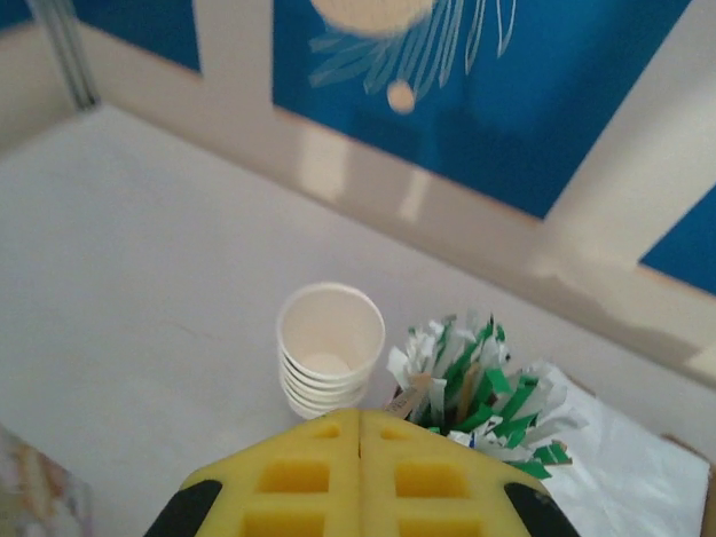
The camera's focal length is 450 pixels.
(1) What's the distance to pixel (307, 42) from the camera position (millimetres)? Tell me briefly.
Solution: The estimated depth of pixel (307, 42) from the camera is 567 millimetres.
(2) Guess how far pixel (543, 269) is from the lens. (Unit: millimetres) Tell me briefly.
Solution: The depth of pixel (543, 269) is 640 millimetres.
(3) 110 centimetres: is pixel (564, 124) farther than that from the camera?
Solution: No.
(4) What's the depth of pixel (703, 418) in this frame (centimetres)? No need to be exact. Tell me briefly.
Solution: The camera sees pixel (703, 418) at a depth of 59 centimetres.
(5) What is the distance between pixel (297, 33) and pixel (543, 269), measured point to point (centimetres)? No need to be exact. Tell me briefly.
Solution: In the real scene, pixel (297, 33) and pixel (543, 269) are separated by 46 centimetres, point to point.
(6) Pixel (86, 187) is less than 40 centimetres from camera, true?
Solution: No.
